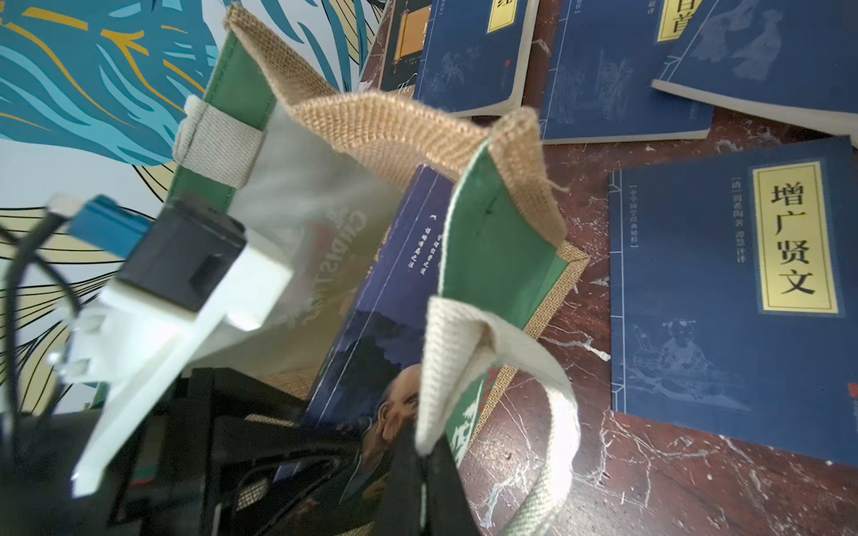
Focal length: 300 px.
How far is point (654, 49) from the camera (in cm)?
25.4
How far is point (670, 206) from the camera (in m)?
0.234
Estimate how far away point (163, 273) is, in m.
0.095
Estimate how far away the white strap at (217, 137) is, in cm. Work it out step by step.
True size: about 3.6 cm
Edge pixels: (201, 174), (228, 114)
Size in pixels = sqrt((228 - 201)^2 + (174 - 114)^2) = 66 px
Depth = focal length * true size / size in pixels = 300 * 3.6 / 66 = 16.4 cm
